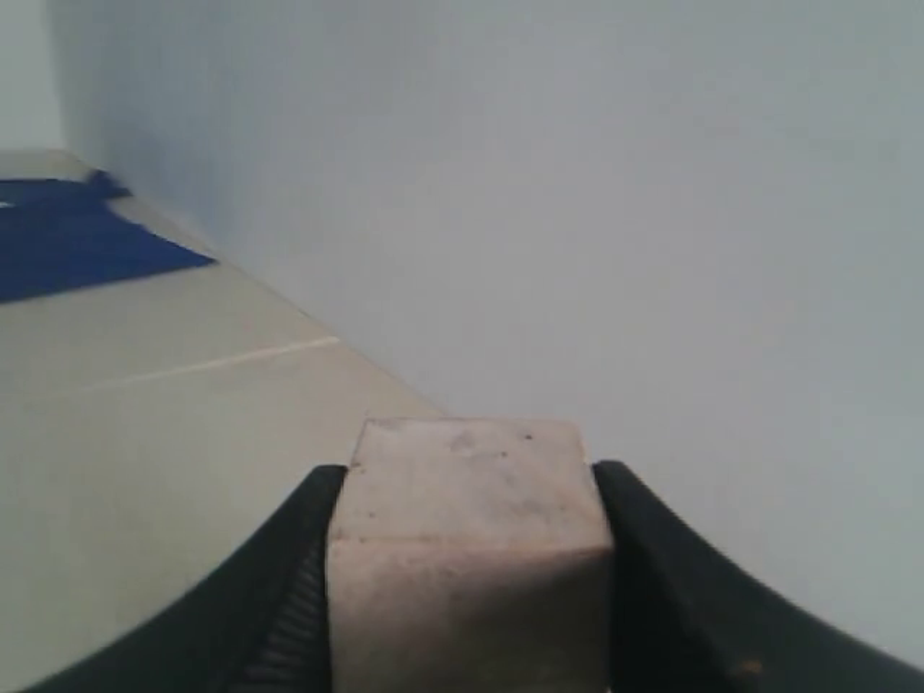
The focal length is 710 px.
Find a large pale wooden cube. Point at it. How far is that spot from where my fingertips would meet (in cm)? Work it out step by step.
Where the fingertips would meet: at (468, 518), depth ≈ 12.0 cm
Large pale wooden cube: at (469, 552), depth ≈ 8.4 cm
Ahead = object depth - fingertip depth = 8.4 - 12.0 = -3.6 cm
Right of the fingertips ≈ 0.0 cm
Down from the fingertips ≈ -0.6 cm
Distance = √(ahead² + right² + down²) = √((-3.6)² + 0.0² + (-0.6)²) = 3.6 cm
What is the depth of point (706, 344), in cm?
54.4
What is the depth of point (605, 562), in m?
0.09
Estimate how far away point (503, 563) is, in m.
0.09
